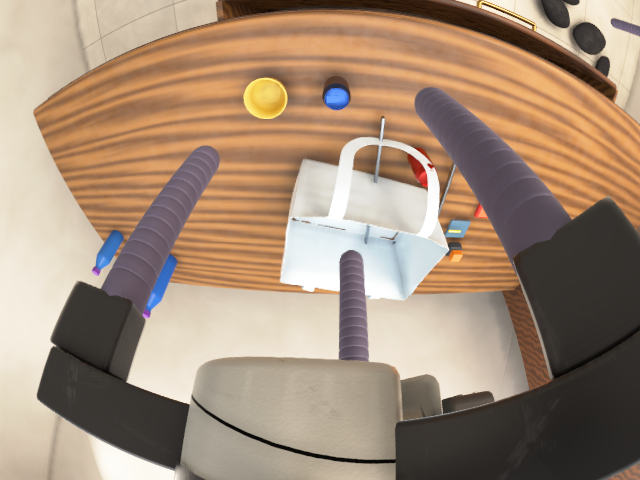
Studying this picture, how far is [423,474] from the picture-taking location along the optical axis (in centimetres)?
2.5

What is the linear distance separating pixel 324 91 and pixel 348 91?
0.139 feet

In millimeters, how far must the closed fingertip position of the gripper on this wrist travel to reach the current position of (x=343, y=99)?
340

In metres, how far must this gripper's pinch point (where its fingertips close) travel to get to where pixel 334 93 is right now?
0.338

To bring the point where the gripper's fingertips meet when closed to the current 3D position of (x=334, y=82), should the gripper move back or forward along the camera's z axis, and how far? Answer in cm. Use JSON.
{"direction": "forward", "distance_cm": 26.0}

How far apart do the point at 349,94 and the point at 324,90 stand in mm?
45

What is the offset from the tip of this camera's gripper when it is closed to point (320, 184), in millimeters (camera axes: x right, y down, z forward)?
(-3, -89, 422)

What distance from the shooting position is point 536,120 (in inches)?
17.55

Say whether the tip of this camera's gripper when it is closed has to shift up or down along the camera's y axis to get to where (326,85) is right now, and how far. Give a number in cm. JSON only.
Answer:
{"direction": "up", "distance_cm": 24.7}

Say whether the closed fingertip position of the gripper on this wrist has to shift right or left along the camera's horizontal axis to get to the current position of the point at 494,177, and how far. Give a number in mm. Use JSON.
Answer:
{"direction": "right", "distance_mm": 35}

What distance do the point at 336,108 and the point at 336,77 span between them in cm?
8.7

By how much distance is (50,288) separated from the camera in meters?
0.883

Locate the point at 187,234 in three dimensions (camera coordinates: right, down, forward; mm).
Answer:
(-480, -20, 839)

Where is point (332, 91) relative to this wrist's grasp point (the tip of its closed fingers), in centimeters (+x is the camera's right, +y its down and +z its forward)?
(1.8, -22.2, 25.3)

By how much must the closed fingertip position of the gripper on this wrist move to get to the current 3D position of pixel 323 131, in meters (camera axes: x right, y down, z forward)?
(0.004, -0.216, 0.418)

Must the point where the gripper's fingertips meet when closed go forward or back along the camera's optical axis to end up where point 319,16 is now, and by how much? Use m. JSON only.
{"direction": "forward", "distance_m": 0.223}

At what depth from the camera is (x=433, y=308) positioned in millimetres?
1299

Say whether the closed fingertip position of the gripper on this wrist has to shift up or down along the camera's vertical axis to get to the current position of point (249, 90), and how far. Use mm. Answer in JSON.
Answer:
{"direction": "up", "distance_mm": 270}

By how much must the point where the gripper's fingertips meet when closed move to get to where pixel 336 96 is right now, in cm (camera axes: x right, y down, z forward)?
(2.5, -21.5, 25.9)

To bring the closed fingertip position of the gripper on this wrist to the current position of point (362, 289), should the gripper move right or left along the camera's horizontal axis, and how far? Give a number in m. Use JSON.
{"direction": "right", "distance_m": 0.022}
